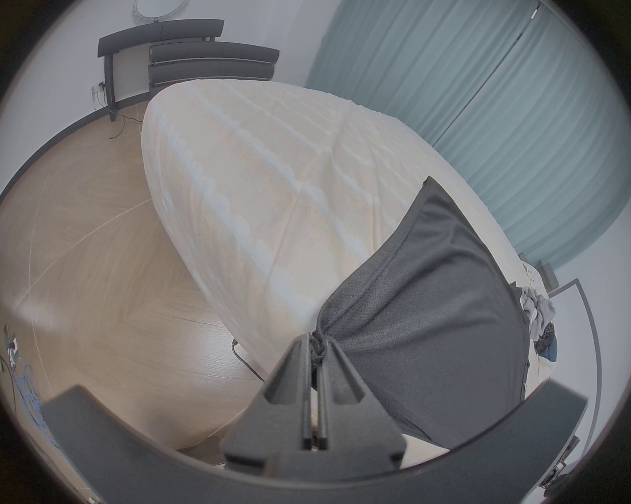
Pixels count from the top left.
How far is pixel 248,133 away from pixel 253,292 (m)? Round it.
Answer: Close to 0.20 meters.
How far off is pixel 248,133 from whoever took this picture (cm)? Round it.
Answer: Pixel 248,133 sits about 18 centimeters away.
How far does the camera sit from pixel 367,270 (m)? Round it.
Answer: Looks like 0.14 meters.
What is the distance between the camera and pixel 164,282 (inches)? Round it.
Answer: Maybe 16 inches.
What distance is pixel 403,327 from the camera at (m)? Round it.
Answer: Somewhere near 0.14 meters.
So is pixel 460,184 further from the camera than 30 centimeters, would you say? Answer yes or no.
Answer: Yes
